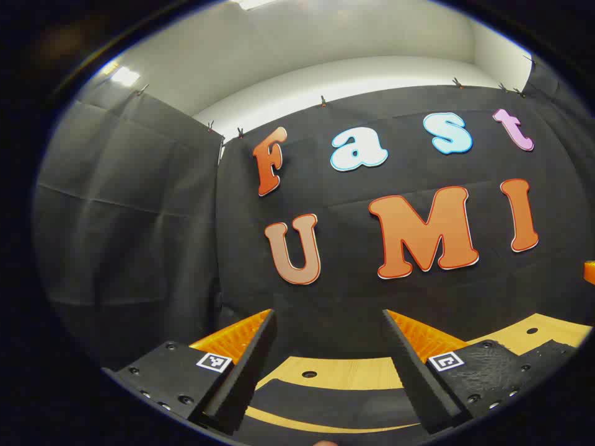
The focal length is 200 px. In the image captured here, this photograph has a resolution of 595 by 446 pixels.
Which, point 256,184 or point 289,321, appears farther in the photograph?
point 256,184

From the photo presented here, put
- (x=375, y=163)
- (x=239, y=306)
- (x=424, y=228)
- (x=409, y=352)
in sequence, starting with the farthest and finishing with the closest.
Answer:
(x=239, y=306), (x=375, y=163), (x=424, y=228), (x=409, y=352)

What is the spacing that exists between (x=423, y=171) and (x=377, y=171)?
200 mm

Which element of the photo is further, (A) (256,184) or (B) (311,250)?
(A) (256,184)

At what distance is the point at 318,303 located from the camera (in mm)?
831

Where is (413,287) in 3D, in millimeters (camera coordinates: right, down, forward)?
(432, 283, 623)

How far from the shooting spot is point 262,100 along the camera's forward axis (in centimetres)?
202.5

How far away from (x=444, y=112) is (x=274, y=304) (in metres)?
1.422

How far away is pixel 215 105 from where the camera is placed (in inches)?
102.63

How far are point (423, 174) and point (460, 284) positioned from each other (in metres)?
0.518

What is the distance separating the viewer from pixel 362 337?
0.699m

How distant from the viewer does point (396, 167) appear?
0.721 metres

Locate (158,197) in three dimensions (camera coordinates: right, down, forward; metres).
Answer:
(-0.743, -0.151, 0.858)

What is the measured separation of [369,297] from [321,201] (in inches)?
20.54

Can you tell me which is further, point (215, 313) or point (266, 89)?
point (266, 89)

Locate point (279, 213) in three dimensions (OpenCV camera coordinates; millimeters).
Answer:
(-95, -56, 1020)

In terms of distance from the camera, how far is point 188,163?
1.074 meters

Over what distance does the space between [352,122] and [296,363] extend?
1.374 metres

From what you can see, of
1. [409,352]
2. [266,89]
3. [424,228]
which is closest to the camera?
[409,352]

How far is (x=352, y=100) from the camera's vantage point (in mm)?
904

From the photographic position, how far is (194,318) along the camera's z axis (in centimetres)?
80.7

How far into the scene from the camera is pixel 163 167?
90.9 centimetres

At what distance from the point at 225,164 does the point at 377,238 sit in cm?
110.2
